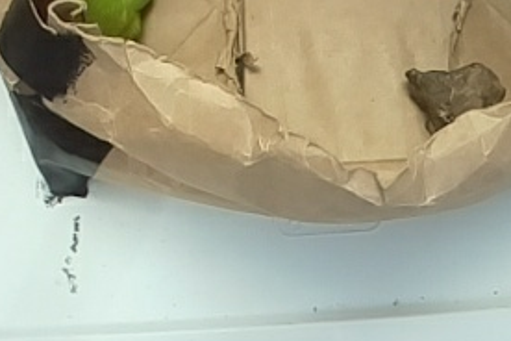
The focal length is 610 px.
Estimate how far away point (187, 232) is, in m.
0.296
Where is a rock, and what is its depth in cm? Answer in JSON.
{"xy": [454, 91], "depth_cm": 26.7}
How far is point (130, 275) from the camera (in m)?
0.295
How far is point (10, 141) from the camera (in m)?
0.304
